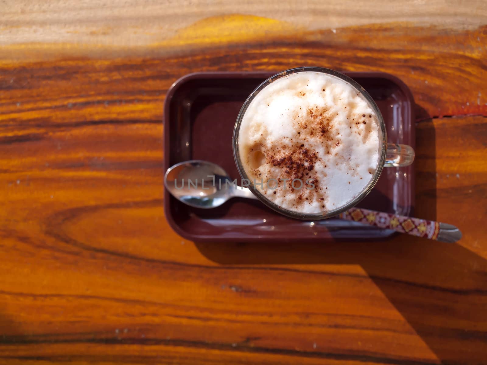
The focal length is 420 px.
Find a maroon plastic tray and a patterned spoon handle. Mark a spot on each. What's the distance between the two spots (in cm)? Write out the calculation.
Maroon plastic tray: pixel (213, 142), depth ~ 25.3 cm
Patterned spoon handle: pixel (404, 224), depth ~ 23.1 cm
Gap in the image plane ~ 11.8 cm
Depth gap = 25.3 - 23.1 = 2.2 cm
Total distance = sqrt(gap in the image plane**2 + depth gap**2) = sqrt(11.8**2 + 2.2**2) = 12.0 cm
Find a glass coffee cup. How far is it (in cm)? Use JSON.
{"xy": [383, 160], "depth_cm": 20.5}
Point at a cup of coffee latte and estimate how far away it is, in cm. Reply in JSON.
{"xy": [313, 143], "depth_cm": 20.2}
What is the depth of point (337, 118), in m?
0.201
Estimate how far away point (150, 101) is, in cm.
26.3
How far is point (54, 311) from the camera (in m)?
0.267
